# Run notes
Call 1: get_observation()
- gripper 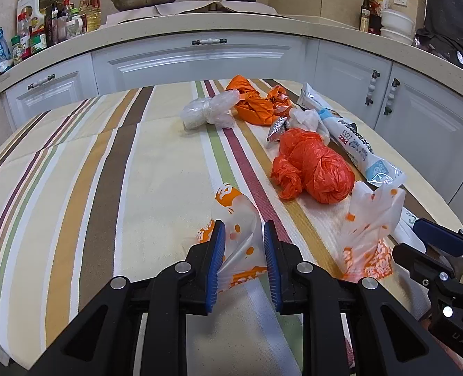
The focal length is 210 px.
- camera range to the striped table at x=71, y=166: 20.4 centimetres
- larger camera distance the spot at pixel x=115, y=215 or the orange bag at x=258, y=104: the orange bag at x=258, y=104
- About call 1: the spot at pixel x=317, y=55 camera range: 65.8 centimetres
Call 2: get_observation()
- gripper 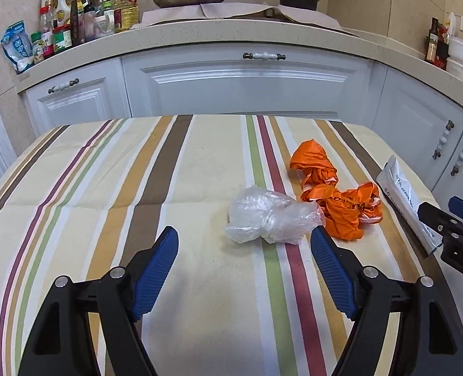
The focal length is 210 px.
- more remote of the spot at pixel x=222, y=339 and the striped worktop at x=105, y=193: the striped worktop at x=105, y=193
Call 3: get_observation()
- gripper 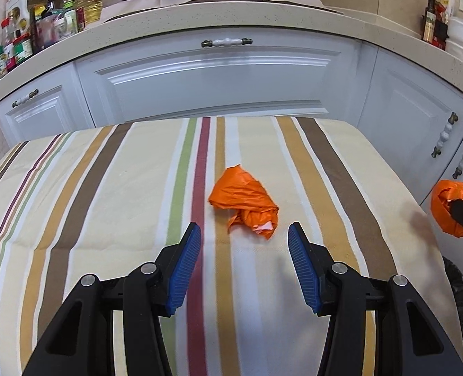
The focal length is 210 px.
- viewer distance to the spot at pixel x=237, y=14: 34.8 centimetres
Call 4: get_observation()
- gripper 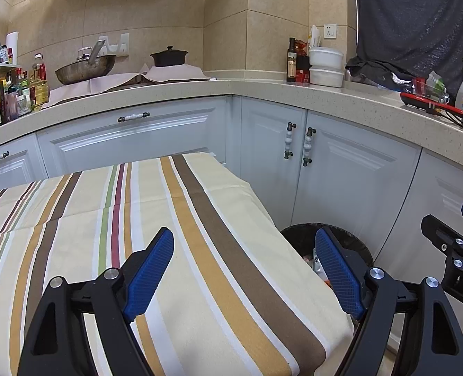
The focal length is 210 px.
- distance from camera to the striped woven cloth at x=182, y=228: 29.5 centimetres
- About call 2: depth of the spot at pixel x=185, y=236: 18.3 centimetres
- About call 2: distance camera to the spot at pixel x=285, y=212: 14.5 centimetres
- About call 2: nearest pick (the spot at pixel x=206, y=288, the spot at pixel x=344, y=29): the spot at pixel x=206, y=288
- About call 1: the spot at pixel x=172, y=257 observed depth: 13.3 centimetres
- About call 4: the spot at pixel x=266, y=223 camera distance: 30.1 centimetres
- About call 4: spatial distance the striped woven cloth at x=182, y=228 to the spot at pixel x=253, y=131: 58.1 centimetres
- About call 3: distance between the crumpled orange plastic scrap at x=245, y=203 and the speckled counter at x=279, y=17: 45.8 centimetres
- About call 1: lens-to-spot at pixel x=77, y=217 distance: 15.2 centimetres
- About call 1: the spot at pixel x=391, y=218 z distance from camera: 10.1 centimetres
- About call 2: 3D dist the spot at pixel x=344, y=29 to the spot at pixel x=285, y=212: 107.2 centimetres
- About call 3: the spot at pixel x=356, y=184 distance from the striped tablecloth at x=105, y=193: 26.7 centimetres
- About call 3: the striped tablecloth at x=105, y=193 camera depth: 20.1 centimetres
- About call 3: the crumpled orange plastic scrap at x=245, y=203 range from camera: 15.1 centimetres
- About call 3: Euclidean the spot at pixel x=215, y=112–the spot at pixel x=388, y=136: 48.5 centimetres
